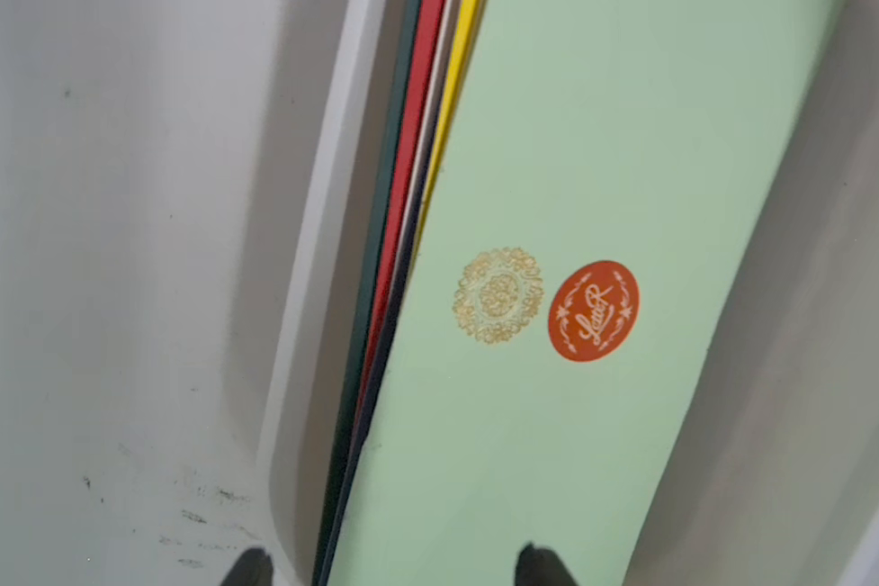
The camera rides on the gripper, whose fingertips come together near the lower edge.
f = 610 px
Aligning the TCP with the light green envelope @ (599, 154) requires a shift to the right.
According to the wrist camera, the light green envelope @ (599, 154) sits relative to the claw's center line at 3.5 cm up.
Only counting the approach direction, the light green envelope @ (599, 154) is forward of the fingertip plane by 8.6 cm.
